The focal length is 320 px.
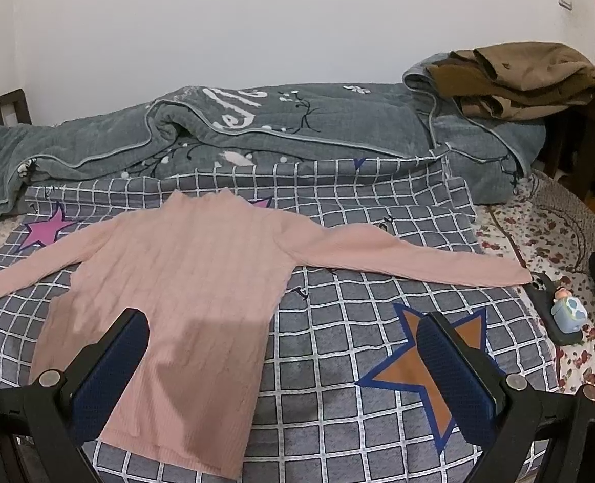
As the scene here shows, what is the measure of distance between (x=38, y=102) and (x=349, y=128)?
126.6 centimetres

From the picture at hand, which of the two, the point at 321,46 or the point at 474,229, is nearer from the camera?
the point at 474,229

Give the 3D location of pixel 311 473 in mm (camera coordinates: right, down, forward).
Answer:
(16, 228, 249)

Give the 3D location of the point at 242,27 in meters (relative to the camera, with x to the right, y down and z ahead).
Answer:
(-0.166, -0.666, 0.811)

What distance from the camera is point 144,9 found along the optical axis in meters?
0.747

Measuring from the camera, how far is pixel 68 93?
89.7 centimetres

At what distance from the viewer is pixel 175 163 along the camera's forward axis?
2.112 ft

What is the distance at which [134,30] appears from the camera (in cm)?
78.9

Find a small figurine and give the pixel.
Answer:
(569, 309)

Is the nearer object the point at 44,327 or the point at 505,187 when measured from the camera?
the point at 44,327

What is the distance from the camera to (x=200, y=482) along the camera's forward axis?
0.786 ft

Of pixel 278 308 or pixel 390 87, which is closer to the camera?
pixel 278 308

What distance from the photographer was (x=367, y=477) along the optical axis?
24.1 centimetres

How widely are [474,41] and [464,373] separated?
3.885ft

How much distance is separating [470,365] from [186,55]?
1.092 m

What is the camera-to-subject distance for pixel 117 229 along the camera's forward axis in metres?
0.544

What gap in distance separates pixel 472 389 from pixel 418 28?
42.83 inches

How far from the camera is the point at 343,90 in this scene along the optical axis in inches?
32.42
